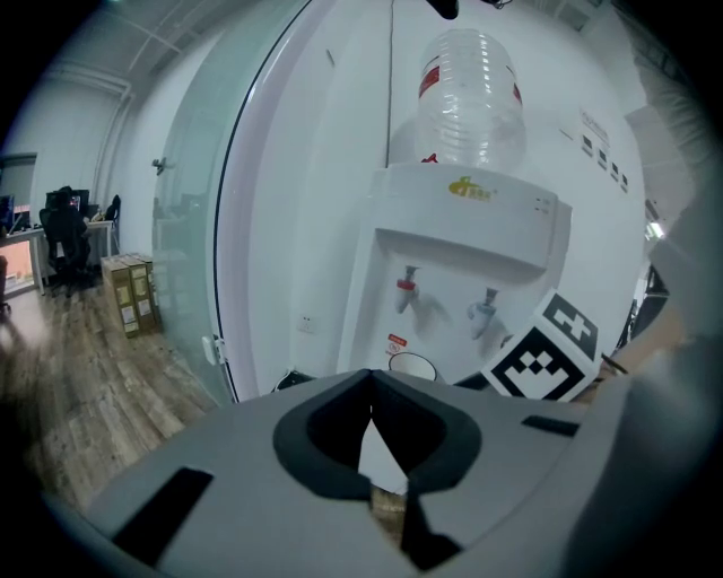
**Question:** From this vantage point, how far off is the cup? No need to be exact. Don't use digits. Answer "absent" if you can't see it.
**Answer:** Twenty-eight centimetres

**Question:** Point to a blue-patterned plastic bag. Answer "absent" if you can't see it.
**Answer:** absent

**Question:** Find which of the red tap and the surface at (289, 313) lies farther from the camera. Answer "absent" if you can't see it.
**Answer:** The surface at (289, 313)

